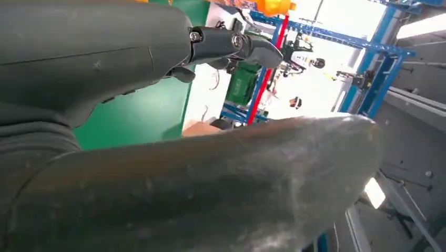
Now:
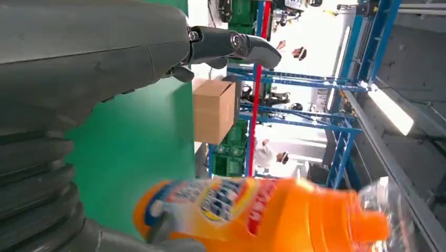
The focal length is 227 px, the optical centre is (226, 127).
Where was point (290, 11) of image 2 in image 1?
[294, 66]
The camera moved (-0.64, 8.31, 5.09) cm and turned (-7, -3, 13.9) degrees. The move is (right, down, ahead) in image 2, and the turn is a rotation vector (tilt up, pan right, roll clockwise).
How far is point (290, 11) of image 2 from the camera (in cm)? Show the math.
Same point in image 1: (294, 66)
Lens distortion: small
Without the rotation = (294, 66) rotated by (7, 3, -13.9) degrees = (289, 17)
Shift in y = 17 - 11 = 6 px, too small to triangulate
Depth ≈ 331.8 cm
